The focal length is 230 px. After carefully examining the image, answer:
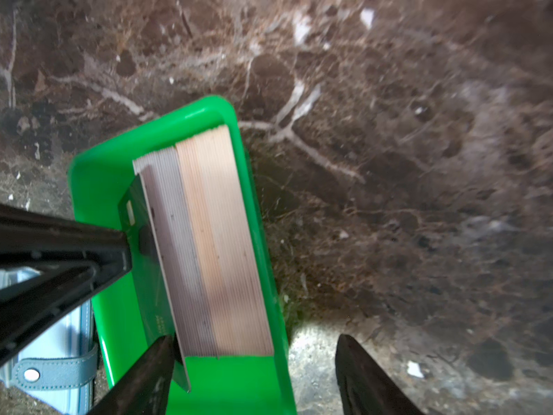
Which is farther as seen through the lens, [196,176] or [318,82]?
[318,82]

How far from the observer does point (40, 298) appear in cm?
8.5

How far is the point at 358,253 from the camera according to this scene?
0.395 ft

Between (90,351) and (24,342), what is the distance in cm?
10.0

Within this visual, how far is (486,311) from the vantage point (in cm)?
11.0

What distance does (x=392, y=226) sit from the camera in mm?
117

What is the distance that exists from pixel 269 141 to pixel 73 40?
0.165 meters

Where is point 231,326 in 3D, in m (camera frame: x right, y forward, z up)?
(-0.018, 0.089, -0.044)

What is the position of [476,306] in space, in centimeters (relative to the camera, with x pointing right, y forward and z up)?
(8.8, 11.1, -4.1)

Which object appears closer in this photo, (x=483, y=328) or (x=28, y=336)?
(x=28, y=336)

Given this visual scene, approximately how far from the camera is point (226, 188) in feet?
0.291

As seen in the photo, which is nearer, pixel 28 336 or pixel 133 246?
pixel 28 336

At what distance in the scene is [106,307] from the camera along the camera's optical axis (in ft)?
0.357

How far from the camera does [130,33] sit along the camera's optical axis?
0.146m

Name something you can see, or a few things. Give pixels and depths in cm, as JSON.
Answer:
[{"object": "cards", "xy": [211, 251], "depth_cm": 9.0}]

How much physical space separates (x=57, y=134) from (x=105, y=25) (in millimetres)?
82

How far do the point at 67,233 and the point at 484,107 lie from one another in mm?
178

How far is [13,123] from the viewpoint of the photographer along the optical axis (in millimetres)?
174
